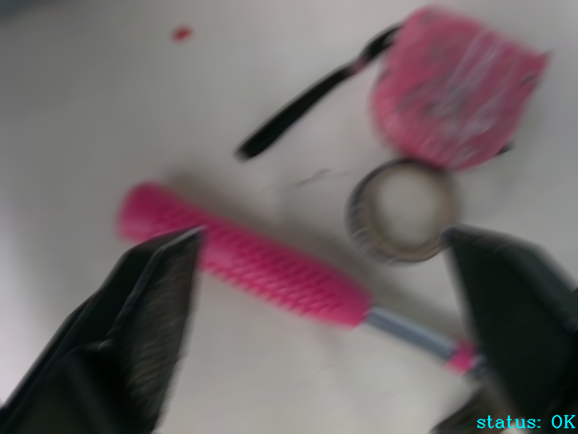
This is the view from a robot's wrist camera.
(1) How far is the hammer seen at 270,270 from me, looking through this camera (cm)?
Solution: around 13.8 cm
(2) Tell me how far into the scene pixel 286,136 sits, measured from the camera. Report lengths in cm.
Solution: around 14.8 cm
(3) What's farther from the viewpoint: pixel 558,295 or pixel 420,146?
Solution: pixel 420,146
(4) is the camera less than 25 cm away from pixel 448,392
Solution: yes
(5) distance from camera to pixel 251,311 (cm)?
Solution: around 14.8 cm
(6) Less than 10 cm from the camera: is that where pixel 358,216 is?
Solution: no
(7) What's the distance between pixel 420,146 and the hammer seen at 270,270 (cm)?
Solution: around 7.7 cm
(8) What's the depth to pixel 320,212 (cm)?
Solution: around 15.0 cm
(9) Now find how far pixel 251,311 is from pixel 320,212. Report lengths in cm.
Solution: around 5.0 cm
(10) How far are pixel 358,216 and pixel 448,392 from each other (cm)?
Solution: around 8.7 cm
